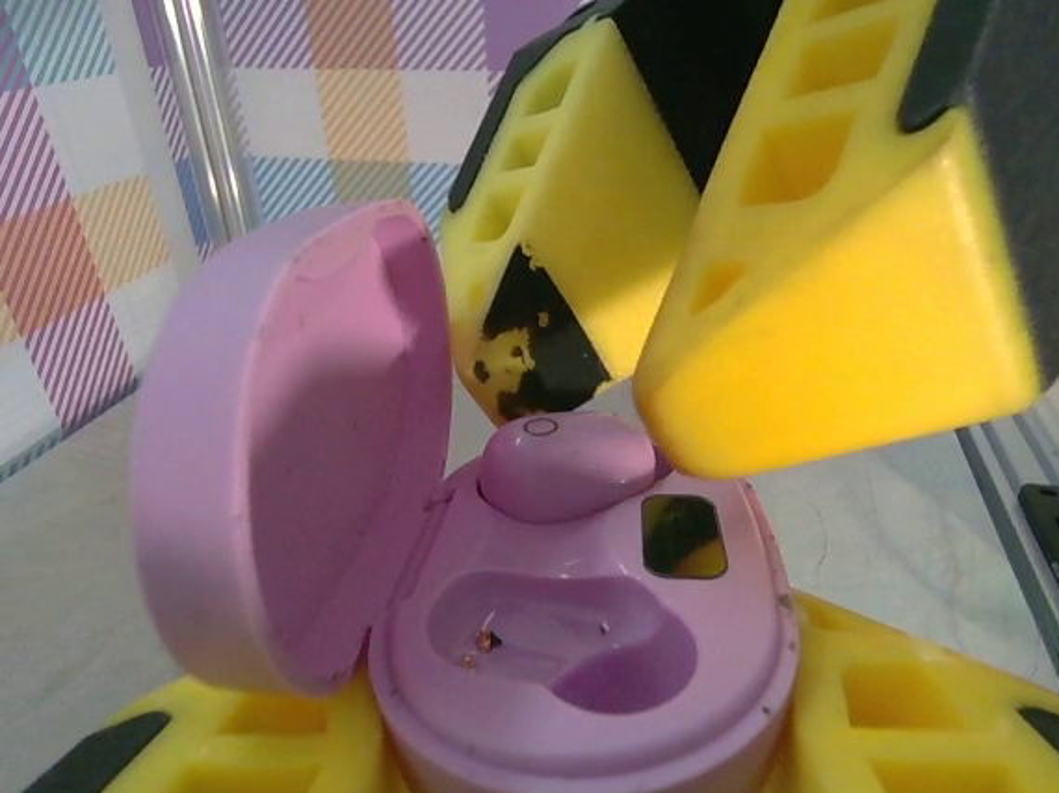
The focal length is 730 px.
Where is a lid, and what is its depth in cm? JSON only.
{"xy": [242, 457], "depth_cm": 4.6}
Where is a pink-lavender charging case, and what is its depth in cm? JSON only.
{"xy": [394, 569], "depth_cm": 7.4}
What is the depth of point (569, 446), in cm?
8.2
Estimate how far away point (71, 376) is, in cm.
61.9
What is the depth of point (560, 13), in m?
0.643
